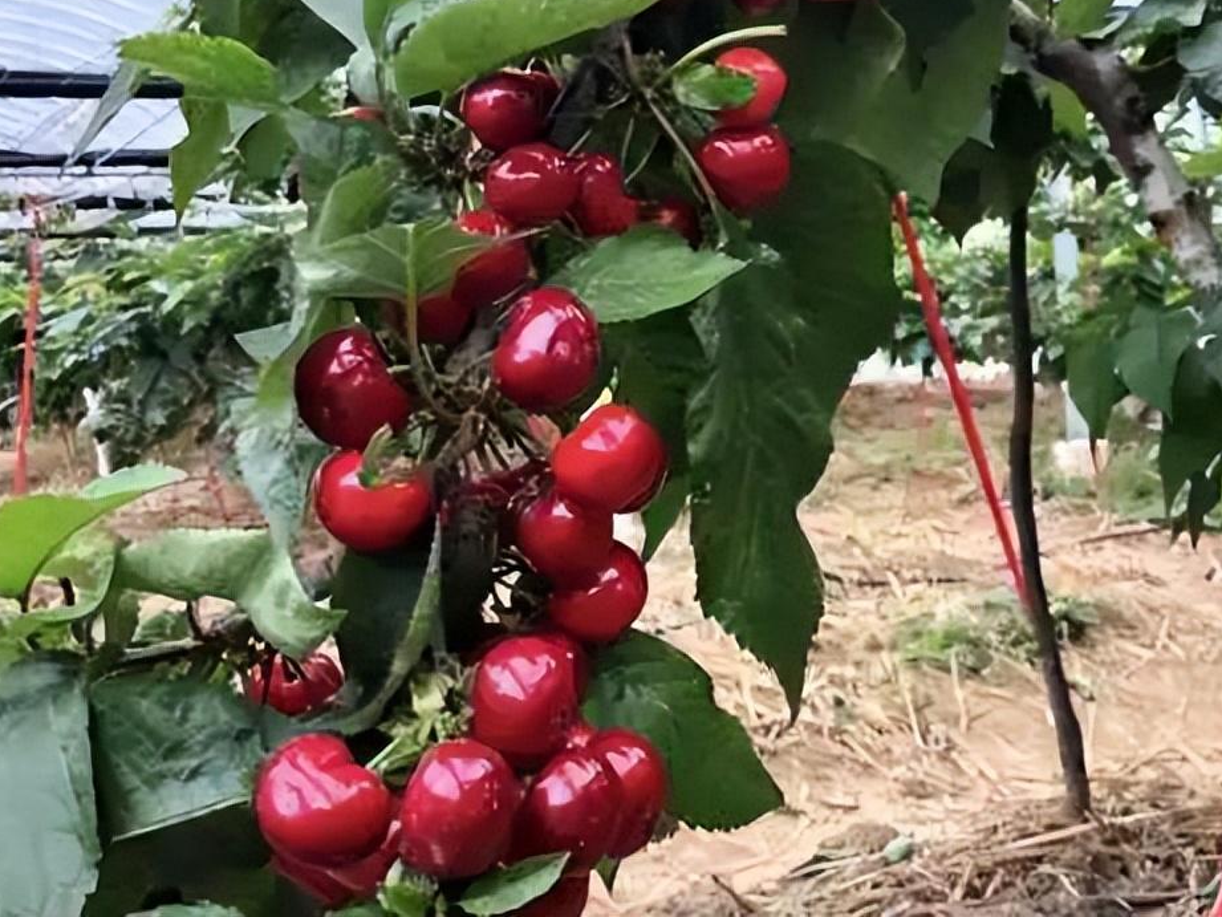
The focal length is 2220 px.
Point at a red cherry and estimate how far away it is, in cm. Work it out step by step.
Location: (458, 811)
Endpoints: (435, 877), (482, 743)
Span in pixels = √((482 - 435)² + (877 - 743)²) = 142 px
Physical span ≈ 2.7 cm
Distance from the camera = focal length · physical span / span in pixels = 2220 · 2.7 / 142 = 42.2 cm
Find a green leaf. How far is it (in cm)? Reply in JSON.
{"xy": [519, 21], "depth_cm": 45.0}
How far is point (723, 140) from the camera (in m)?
0.487
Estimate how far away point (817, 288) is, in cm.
53.5
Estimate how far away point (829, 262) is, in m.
0.534
